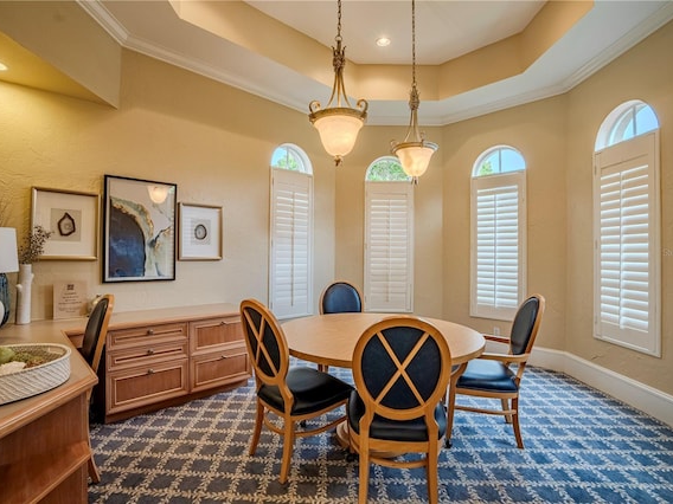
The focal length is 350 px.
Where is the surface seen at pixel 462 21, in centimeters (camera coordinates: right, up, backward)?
(130, 237, -360)

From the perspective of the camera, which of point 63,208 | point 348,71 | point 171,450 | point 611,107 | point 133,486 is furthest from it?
point 348,71

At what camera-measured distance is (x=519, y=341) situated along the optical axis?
97.6 inches

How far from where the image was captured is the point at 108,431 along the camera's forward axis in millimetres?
2529

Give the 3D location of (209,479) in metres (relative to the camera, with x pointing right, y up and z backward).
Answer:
(-0.76, -1.35, -2.02)

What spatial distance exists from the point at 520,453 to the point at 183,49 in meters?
4.35

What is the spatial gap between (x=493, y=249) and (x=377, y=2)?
3081mm

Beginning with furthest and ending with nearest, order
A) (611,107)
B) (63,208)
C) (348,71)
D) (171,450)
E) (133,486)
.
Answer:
(348,71)
(611,107)
(63,208)
(171,450)
(133,486)

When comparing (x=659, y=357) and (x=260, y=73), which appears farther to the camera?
(x=260, y=73)

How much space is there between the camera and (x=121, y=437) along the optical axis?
2459 mm

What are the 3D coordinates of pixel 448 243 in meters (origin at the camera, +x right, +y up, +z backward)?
(1.55, 0.12, -4.86)

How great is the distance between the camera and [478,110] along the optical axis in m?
4.59

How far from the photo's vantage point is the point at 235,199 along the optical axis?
151 inches

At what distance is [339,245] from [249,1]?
2.92 m

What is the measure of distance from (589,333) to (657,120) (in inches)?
81.6

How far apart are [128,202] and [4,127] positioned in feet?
3.18

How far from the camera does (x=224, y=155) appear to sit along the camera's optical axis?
3.74 meters

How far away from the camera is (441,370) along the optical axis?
5.47ft

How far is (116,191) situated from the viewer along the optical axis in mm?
3023

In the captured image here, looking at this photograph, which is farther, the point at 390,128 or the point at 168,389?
the point at 390,128

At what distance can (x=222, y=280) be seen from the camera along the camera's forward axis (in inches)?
147

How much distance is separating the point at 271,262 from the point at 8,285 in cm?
234

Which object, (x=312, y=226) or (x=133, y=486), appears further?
(x=312, y=226)
